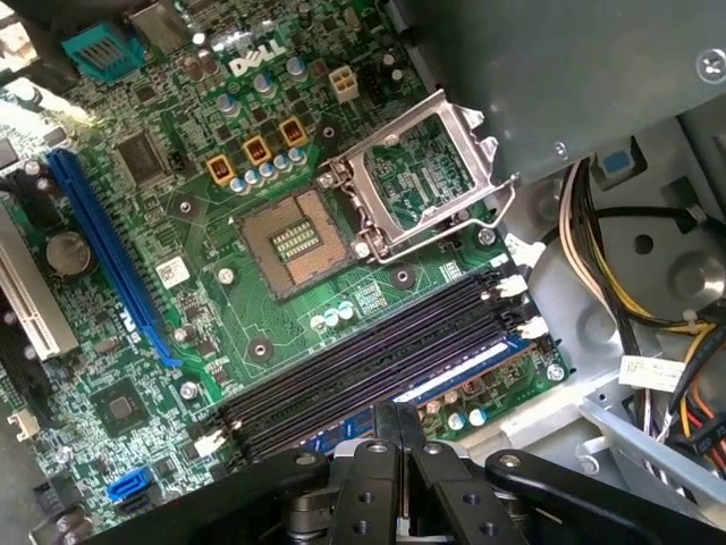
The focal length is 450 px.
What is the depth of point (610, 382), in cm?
21.6
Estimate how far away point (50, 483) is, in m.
0.201
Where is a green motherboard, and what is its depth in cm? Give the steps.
Location: (183, 127)
Opposite edges: (94, 81), (302, 359)
Size in pixels = √((302 - 94)² + (359 - 81)²) = 347 px
Physical size ≈ 16.0 cm
Distance = focal length · physical size / size in pixels = 450 · 16.0 / 347 = 20.7 cm
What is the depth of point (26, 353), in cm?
19.7
